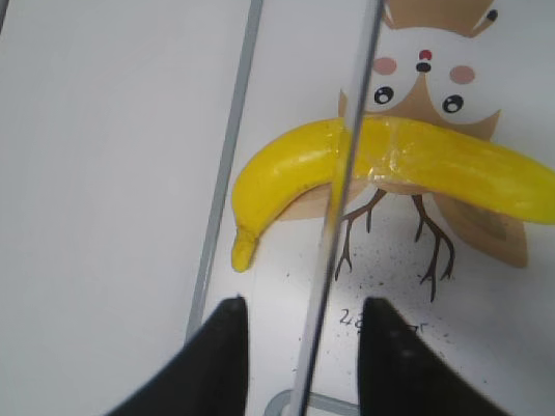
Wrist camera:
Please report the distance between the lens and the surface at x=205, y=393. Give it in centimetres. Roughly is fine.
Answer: 9
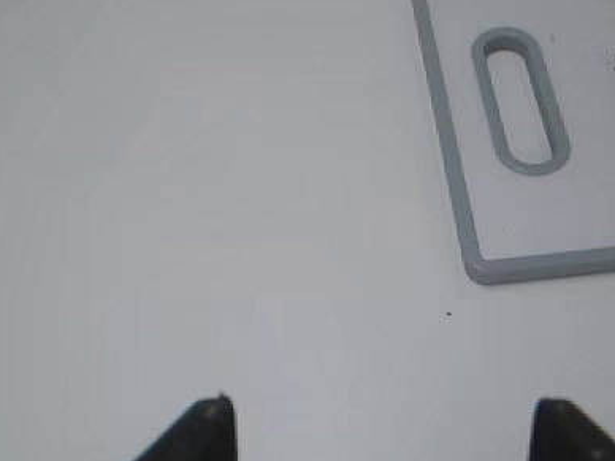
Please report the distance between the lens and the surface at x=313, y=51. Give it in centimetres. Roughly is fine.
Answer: 49
